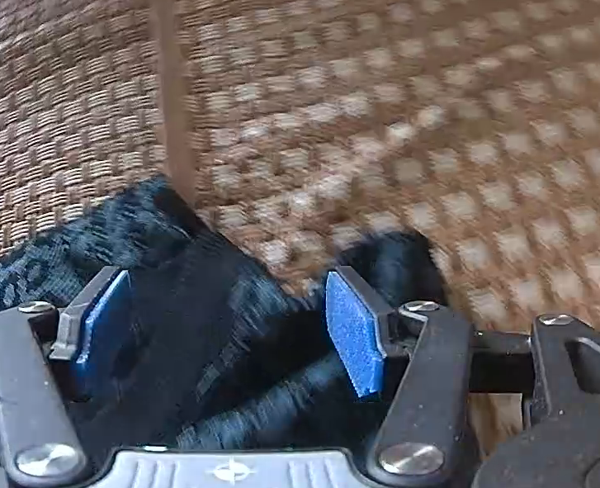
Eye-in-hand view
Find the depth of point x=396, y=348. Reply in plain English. Roughly 9.4cm.
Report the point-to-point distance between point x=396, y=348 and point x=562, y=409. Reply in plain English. Around 3.1cm.
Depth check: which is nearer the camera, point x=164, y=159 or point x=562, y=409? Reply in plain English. It looks like point x=562, y=409 is nearer.
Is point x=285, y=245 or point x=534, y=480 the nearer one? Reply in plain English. The closer one is point x=534, y=480.
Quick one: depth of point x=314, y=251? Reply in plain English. 22.5cm or so.
